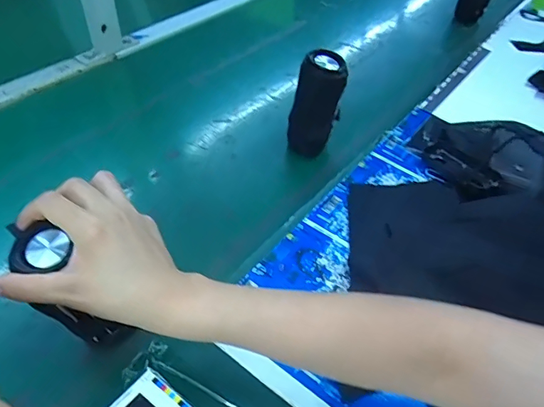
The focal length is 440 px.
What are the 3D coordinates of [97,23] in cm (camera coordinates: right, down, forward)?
(-29.7, -30.7, 75.2)

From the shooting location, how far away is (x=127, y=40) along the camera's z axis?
33.19 inches

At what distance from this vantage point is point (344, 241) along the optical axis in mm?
540

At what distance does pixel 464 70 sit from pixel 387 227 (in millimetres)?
486

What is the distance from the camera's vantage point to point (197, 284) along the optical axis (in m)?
0.344

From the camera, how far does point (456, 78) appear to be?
2.758 ft

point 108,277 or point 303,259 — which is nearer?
point 108,277

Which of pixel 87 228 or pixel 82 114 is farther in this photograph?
pixel 82 114

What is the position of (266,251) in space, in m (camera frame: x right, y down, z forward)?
(-0.006, 0.057, 0.521)

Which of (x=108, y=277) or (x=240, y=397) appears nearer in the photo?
(x=108, y=277)

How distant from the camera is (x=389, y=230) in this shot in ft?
1.713

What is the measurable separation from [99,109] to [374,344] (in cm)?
71.5

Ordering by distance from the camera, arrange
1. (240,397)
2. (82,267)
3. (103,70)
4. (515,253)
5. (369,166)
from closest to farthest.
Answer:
(82,267), (240,397), (515,253), (369,166), (103,70)

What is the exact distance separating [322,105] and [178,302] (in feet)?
1.206

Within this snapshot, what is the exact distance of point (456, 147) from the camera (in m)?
0.646

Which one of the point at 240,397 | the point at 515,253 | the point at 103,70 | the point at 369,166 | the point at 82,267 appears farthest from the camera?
the point at 103,70

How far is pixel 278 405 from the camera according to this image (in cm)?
40.2

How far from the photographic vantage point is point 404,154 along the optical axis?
2.167ft

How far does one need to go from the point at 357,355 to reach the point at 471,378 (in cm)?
7.8

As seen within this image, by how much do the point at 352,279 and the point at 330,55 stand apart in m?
0.297

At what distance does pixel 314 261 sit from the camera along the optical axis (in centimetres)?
51.8

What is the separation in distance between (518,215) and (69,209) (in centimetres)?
45.7

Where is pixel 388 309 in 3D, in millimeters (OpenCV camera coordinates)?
(88, 80, 336)
